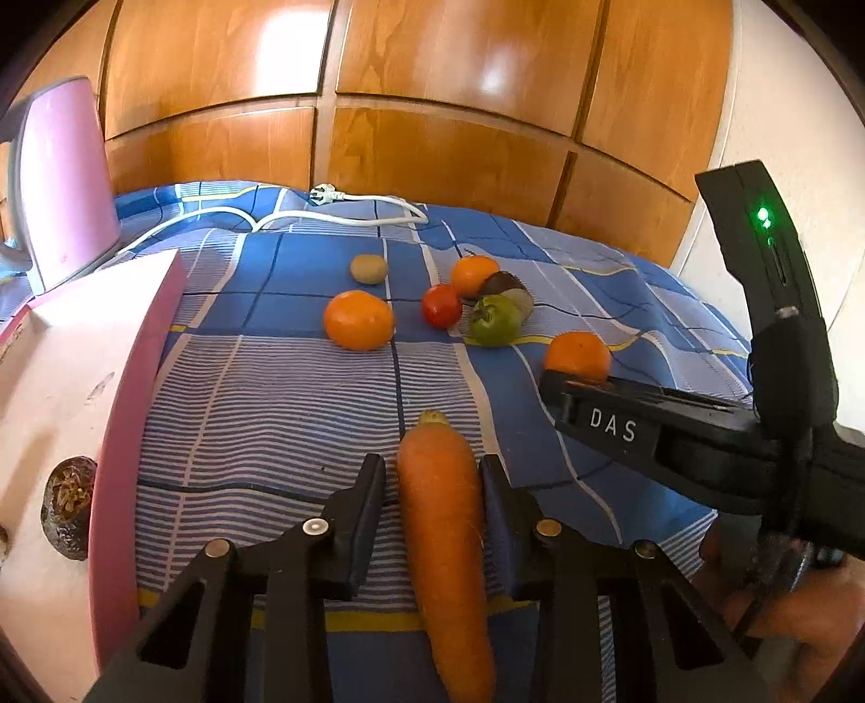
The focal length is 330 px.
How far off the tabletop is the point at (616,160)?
17.6 centimetres
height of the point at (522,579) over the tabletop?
4.2 centimetres
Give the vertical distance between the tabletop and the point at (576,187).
9.6 centimetres
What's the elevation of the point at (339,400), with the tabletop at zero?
0.0 centimetres
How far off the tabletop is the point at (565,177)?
10.7 centimetres
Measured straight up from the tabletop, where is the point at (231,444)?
0.0 centimetres
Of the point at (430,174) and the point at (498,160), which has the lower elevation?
The point at (430,174)
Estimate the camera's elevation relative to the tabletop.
11.4 centimetres
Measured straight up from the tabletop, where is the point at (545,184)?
8.4 centimetres
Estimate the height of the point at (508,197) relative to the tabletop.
4.5 centimetres
